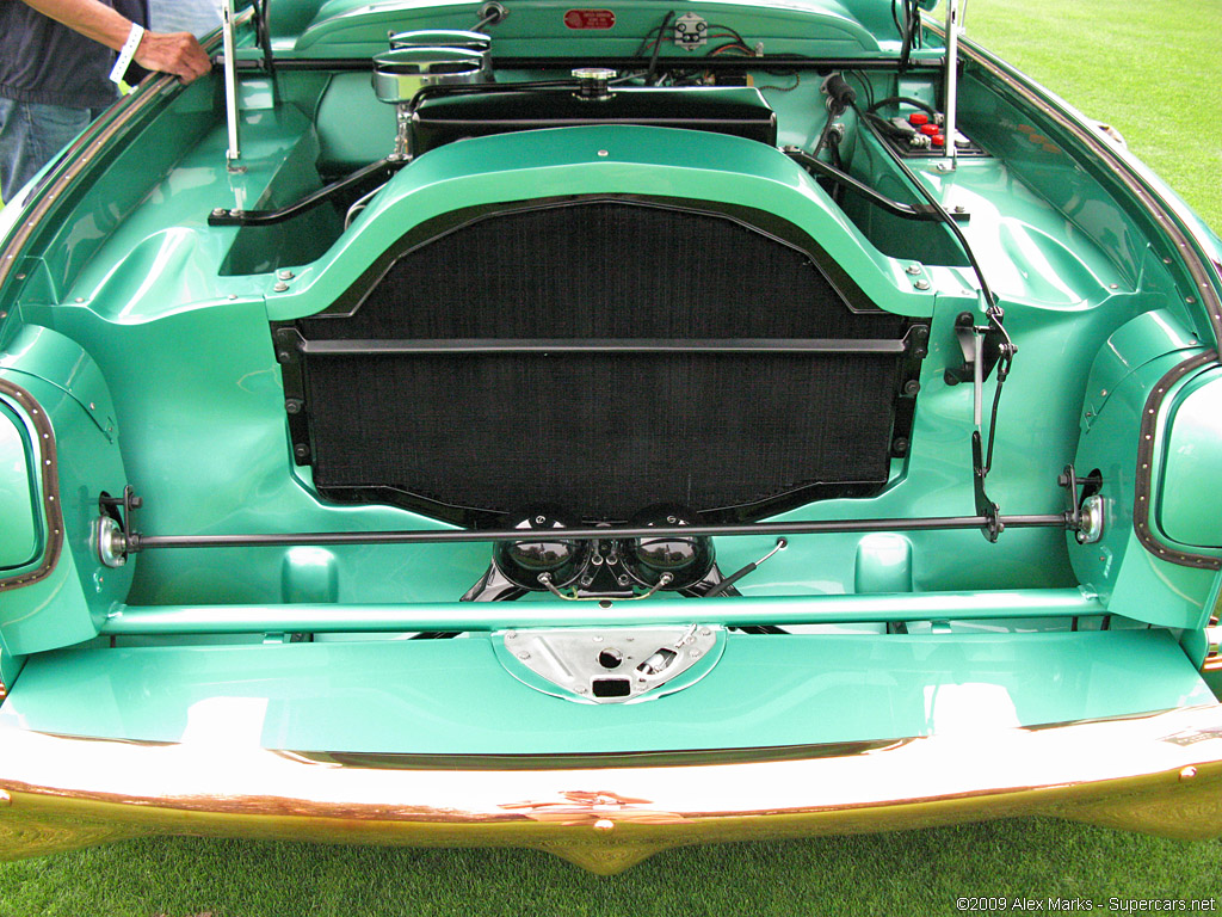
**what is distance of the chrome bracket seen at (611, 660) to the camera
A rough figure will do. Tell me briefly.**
Around 5 ft.

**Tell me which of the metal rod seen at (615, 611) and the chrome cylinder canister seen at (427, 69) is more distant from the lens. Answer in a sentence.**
The chrome cylinder canister is the farther one.

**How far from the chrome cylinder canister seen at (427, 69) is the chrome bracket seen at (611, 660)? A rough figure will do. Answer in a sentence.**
I get 3 ft.

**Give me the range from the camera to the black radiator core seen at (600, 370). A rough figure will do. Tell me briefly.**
5 ft.

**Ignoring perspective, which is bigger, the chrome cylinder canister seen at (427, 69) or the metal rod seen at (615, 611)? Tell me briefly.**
Going with the metal rod.

